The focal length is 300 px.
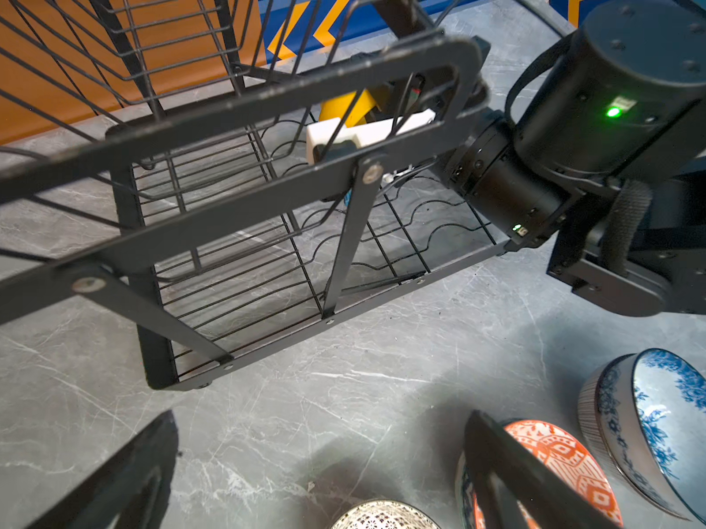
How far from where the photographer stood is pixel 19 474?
0.24 m

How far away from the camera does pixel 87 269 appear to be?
0.254 ft

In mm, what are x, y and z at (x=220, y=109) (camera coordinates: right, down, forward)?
(-30, -33, 63)

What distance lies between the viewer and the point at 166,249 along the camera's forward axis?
90 millimetres

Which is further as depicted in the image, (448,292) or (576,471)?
(448,292)

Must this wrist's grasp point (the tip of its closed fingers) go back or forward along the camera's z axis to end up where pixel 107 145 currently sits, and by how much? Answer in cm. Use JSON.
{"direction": "back", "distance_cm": 3.8}

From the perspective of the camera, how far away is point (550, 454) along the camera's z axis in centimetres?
27.3

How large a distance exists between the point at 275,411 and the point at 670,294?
0.30 meters

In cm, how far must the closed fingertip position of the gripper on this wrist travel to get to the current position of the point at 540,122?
17.9

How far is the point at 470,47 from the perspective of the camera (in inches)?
3.35

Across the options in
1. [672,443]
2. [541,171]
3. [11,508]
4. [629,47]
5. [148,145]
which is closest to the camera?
[148,145]

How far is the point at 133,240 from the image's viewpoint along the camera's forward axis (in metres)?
0.08

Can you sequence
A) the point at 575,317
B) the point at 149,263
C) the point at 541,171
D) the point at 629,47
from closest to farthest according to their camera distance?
the point at 149,263
the point at 629,47
the point at 541,171
the point at 575,317

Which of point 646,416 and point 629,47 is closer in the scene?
point 629,47

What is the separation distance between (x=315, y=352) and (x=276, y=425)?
75 mm

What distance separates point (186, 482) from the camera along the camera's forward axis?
0.26m

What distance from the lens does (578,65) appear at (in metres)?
0.14

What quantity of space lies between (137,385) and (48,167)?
0.998ft

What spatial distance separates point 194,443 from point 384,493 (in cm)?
18.3

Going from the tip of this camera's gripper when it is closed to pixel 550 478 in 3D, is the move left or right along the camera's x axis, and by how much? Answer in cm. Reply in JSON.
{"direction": "right", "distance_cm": 5.6}

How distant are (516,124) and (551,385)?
26.9 centimetres

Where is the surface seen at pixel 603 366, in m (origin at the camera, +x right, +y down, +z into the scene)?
(0.224, 0.086, 0.294)

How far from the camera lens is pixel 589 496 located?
0.26 m

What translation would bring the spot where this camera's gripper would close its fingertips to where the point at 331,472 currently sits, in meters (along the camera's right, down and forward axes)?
(-0.011, 0.133, 0.185)

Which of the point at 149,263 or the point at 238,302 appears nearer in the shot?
the point at 149,263

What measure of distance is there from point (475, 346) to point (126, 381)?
1.203ft

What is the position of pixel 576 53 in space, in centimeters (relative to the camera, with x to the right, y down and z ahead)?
(9.9, -8.8, 14.2)
